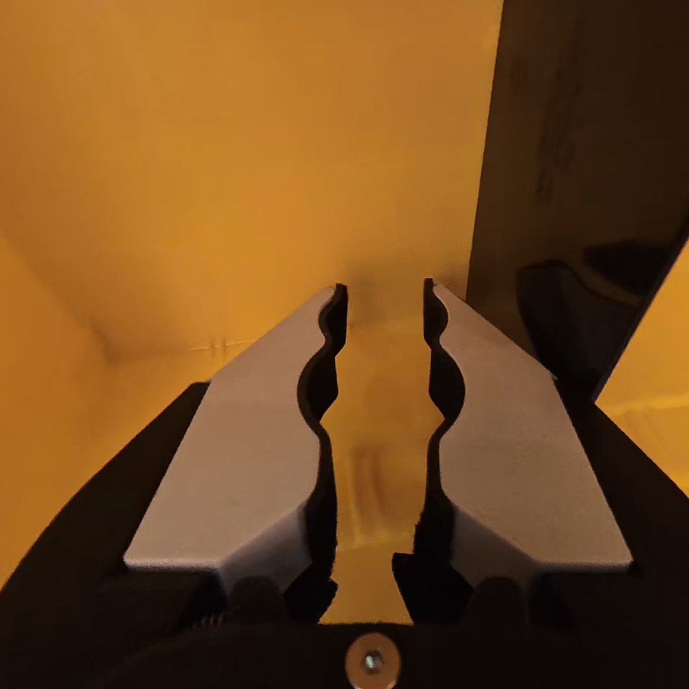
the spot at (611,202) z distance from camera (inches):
3
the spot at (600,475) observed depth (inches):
3
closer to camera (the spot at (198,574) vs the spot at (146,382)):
spot at (198,574)
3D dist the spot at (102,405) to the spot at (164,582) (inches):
5
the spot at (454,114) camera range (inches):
5
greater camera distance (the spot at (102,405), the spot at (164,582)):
spot at (102,405)
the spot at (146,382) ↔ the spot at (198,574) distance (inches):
5
